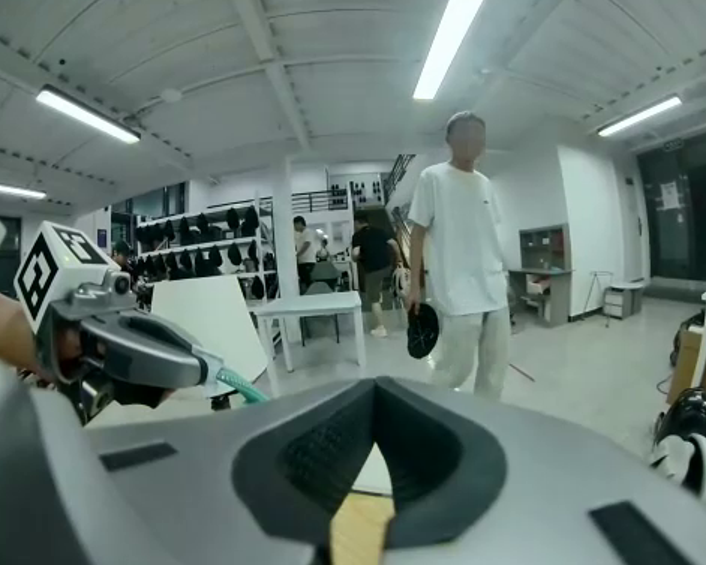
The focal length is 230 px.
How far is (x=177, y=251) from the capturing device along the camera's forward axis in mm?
2637

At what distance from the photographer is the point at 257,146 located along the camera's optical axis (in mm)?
2982

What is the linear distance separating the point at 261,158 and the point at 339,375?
3158 mm

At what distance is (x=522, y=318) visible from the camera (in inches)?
110.34

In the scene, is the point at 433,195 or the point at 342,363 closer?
the point at 433,195

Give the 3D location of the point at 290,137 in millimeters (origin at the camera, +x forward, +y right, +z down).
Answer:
(2893, -958, -2102)

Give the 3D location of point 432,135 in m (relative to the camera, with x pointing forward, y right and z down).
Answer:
(2.934, 1.196, -2.264)

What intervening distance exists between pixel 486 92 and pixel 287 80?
6.713 ft

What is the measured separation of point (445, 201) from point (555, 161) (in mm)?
2894

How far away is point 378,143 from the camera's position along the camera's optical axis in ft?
9.83

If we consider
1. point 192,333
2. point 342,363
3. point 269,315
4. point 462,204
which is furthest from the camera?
point 342,363

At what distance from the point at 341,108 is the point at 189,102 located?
1767mm

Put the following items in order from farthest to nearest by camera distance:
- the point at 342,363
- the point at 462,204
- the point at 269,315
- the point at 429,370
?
the point at 342,363 > the point at 429,370 > the point at 269,315 > the point at 462,204

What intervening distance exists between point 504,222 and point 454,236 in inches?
138.67

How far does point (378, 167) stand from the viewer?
4937 millimetres

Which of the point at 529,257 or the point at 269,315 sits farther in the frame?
the point at 529,257

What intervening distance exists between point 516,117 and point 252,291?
14.342 ft

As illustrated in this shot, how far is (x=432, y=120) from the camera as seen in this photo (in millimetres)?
2594

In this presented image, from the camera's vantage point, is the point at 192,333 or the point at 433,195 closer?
the point at 192,333

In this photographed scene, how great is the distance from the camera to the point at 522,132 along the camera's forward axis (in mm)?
2593

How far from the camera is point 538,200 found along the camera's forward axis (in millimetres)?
2596

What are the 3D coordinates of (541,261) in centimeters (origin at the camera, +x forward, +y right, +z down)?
(268.5, 278.3, -27.4)

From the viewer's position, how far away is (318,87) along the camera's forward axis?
75.70 inches
